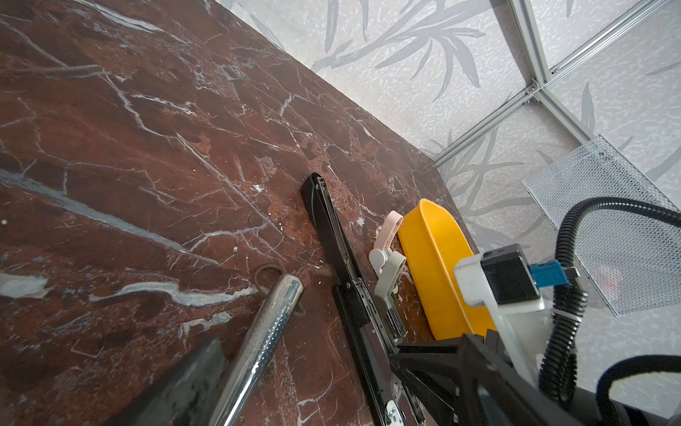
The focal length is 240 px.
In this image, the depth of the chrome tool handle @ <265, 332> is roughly 7.0 inches.
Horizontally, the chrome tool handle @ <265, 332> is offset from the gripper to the left.
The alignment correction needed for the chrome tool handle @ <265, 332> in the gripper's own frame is 2.1 inches left and 2.6 inches down.
